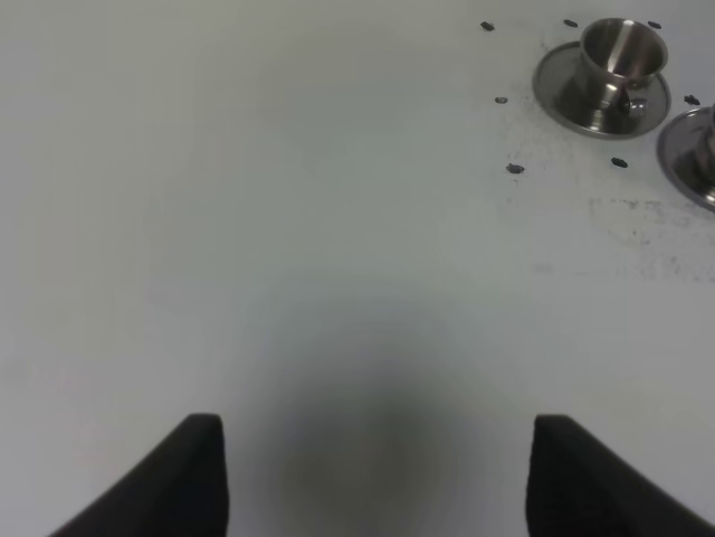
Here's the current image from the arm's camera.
(1) The point at 206,119 and the point at 503,420: which is further from the camera?
Solution: point at 206,119
(2) how far the point at 671,263 from the point at 258,433
I need it in centimeters. Number only.
Solution: 26
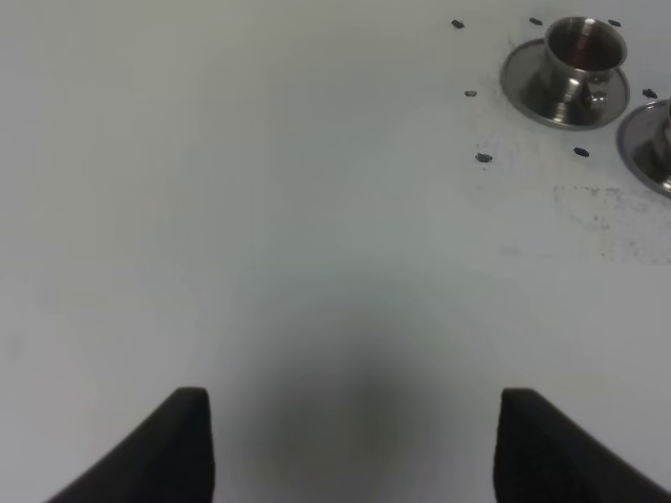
(3) The point at 474,131 and the point at 108,304: which is further from the camera?
Solution: point at 474,131
(4) how far the point at 389,252 from the point at 527,139
I need it in centimeters. Number only.
Solution: 14
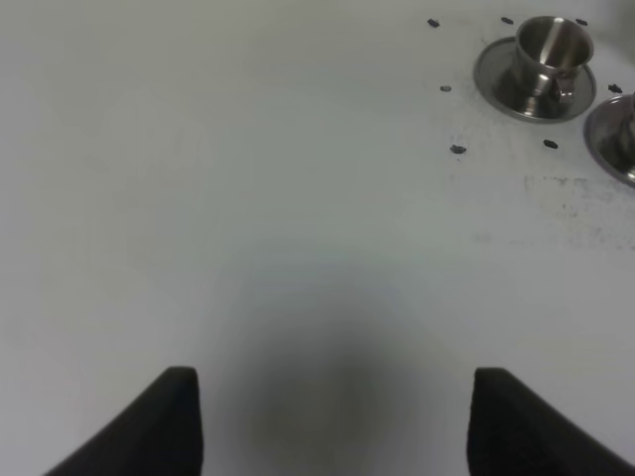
(5) how far the point at 138,84 from the point at 581,237
I need it in centimeters. Number only.
Solution: 34
